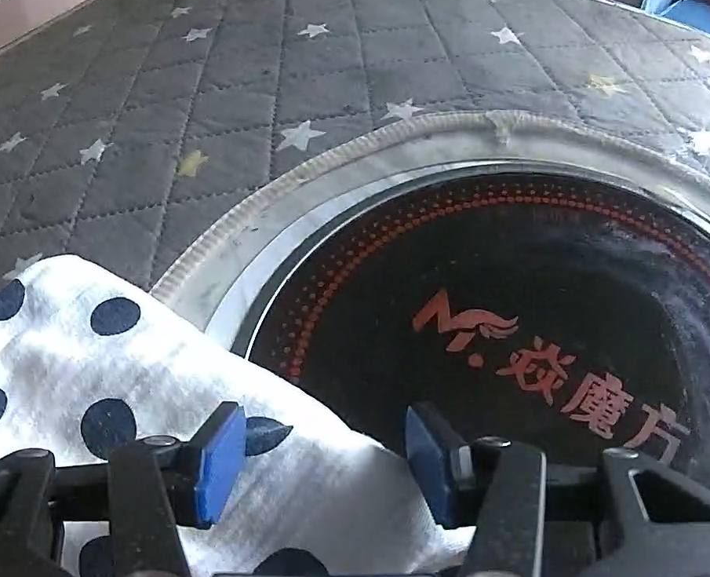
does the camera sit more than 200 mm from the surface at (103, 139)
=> Yep
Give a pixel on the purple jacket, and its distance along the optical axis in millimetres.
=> Not found
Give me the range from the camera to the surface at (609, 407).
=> 195 mm
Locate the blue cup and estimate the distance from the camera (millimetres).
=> No blue cup in this image
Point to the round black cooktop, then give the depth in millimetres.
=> (599, 312), 223 mm
